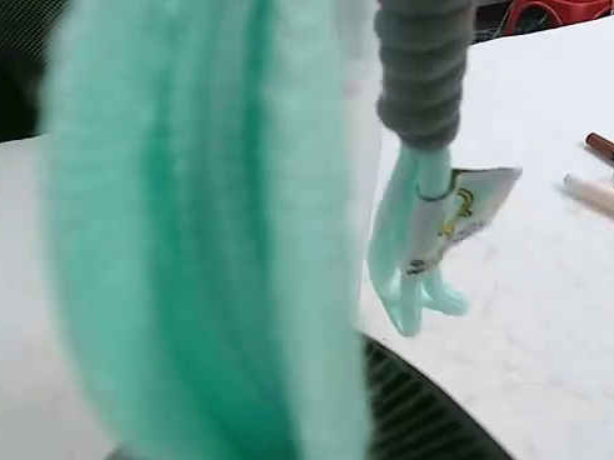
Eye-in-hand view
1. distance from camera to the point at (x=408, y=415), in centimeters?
12.8cm
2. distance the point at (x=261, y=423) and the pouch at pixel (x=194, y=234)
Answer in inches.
1.7in
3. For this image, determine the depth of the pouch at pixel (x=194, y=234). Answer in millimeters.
127mm
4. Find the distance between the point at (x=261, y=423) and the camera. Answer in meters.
0.123m
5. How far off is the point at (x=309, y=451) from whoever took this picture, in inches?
4.7in
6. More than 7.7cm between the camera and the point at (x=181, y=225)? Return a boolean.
True
